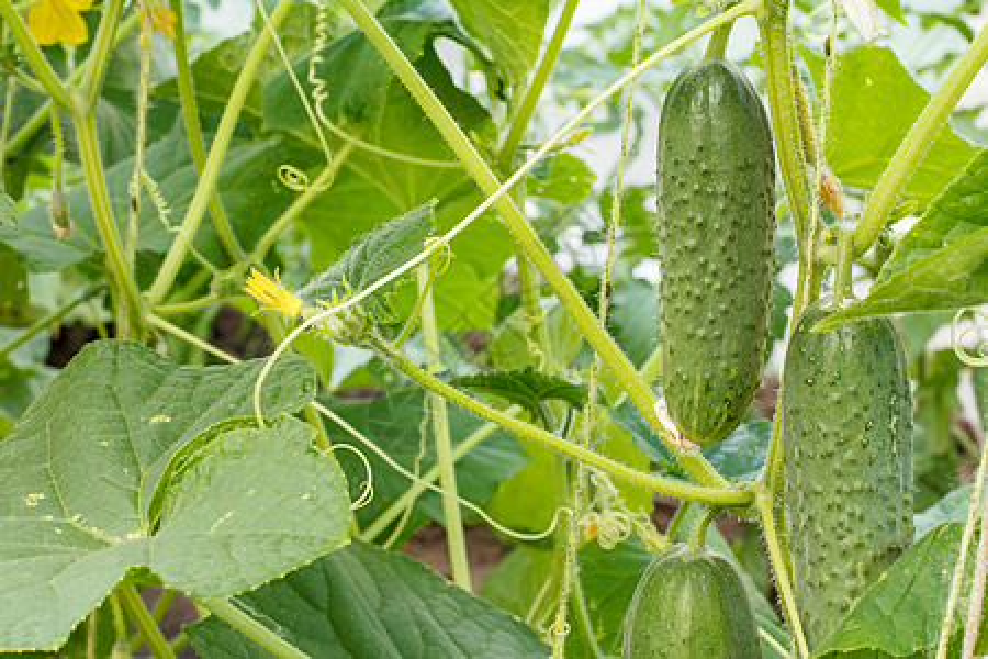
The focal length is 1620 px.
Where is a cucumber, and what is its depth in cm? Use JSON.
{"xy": [714, 249], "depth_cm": 47.1}
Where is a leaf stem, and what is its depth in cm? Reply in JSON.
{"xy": [560, 442], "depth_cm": 49.0}
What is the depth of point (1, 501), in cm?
51.8
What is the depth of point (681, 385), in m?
0.48
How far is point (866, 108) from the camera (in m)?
0.65
